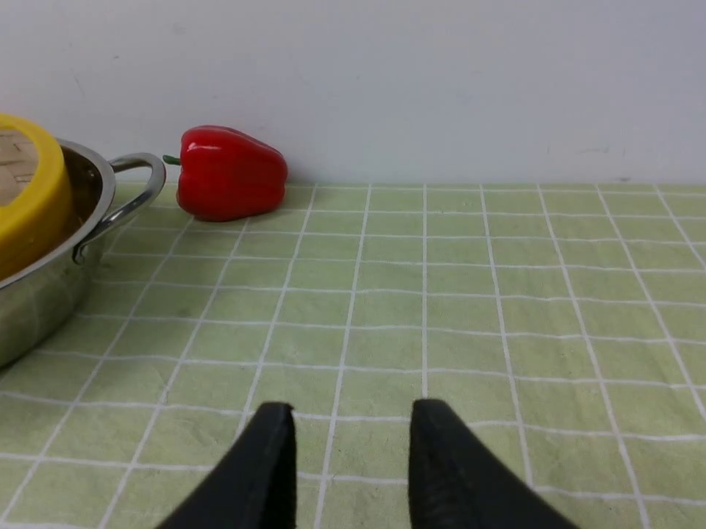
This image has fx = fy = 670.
Q: How far does the spot at 537,306 lie from the point of view of this shot? A rough figure will do. Say it as you would aloud.
A: seventeen inches
Q: Depth reading at the spot at 187,88? A rough figure will do. Say it as you would aloud.
A: twenty-two inches
Q: Which is the more distant of the spot at 177,170 and the spot at 629,253?
A: the spot at 177,170
